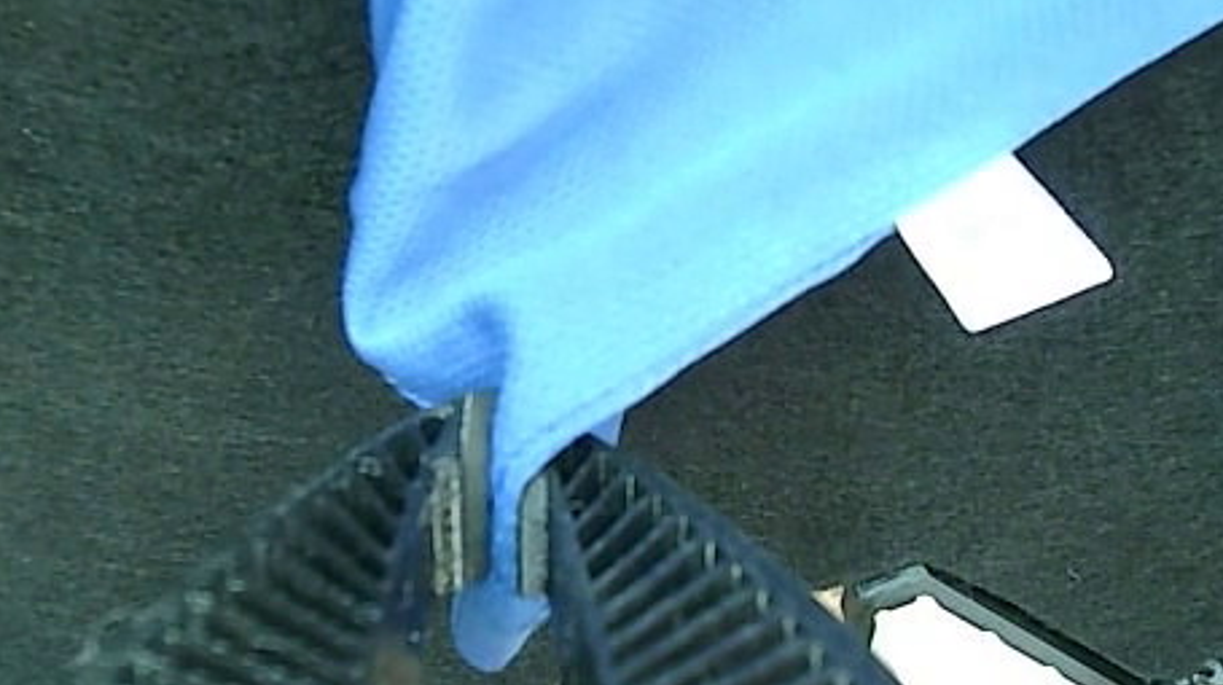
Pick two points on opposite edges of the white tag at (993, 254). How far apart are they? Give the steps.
Physical size ≈ 2.3 cm
Endpoints: (937, 289), (1066, 212)
Size in the image = √((1066 − 937)² + (289 − 212)²) = 150 px
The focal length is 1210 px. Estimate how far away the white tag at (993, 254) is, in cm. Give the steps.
Distance = focal length × physical size / size in the image = 1210 × 2.3 / 150 = 18.6 cm
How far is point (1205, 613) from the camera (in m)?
0.249
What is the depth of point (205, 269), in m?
0.181
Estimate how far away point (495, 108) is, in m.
0.142
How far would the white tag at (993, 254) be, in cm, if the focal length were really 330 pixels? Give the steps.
Distance = focal length × physical size / size in the image = 330 × 2.3 / 150 = 5.1 cm
